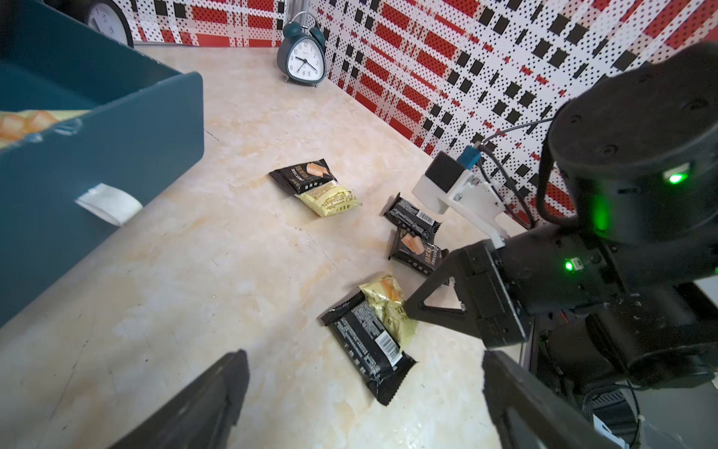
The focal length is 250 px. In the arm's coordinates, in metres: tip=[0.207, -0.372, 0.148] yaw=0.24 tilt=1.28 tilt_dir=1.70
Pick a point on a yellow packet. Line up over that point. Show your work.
Yellow packet: at (330, 200)
Spot straight below the gripper: (298, 429)
Gap right in the picture ≈ -0.003 m
Gap up in the picture ≈ 0.202 m
Picture right, in the arm's axes = (cos(yaw), sin(yaw)) = (cos(0.24), sin(0.24)) = (0.971, 0.238)
Picture up, in the arm's axes = (-sin(yaw), cos(yaw)) = (-0.238, 0.971)
Move = gap right * picture right + gap up * picture up = -0.003 * (0.971, 0.238) + 0.202 * (-0.238, 0.971) = (-0.051, 0.195) m
Target = tip + move = (0.207, -0.372) + (-0.051, 0.195) = (0.156, -0.177) m
Distance to move = sqrt((-0.051)^2 + 0.195^2) = 0.202 m
Lined up before moving (within 0.02 m)? 0.202 >= 0.02, so no
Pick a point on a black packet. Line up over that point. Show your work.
Black packet: at (382, 365)
Spot straight below the gripper: (298, 429)
Gap right in the picture ≈ 0.065 m
Gap up in the picture ≈ 0.044 m
Picture right, in the arm's axes = (cos(yaw), sin(yaw)) = (cos(0.24), sin(0.24)) = (0.971, 0.238)
Picture up, in the arm's axes = (-sin(yaw), cos(yaw)) = (-0.238, 0.971)
Move = gap right * picture right + gap up * picture up = 0.065 * (0.971, 0.238) + 0.044 * (-0.238, 0.971) = (0.053, 0.058) m
Target = tip + move = (0.207, -0.372) + (0.053, 0.058) = (0.260, -0.314) m
Distance to move = sqrt(0.053^2 + 0.058^2) = 0.079 m
Lined up before moving (within 0.02 m)? 0.079 >= 0.02, so no
